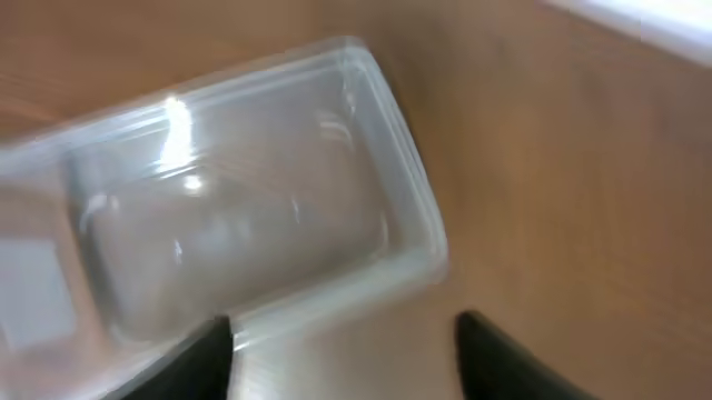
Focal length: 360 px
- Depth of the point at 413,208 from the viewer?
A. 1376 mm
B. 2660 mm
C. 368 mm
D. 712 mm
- C
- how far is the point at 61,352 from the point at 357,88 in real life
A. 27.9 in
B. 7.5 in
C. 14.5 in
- C
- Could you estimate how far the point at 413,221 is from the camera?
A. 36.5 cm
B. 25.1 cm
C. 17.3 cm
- A
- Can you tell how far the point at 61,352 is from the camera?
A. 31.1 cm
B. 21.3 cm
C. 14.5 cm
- A
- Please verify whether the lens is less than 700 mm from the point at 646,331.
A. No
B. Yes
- B
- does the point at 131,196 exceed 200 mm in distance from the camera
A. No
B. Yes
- B
